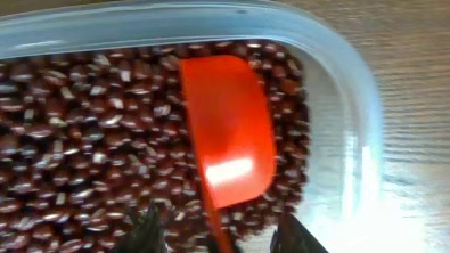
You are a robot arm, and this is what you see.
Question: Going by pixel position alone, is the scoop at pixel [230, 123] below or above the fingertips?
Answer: above

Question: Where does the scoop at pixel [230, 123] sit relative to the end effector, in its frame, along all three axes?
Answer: right by 0.2 centimeters, up by 0.6 centimeters, forward by 4.6 centimeters

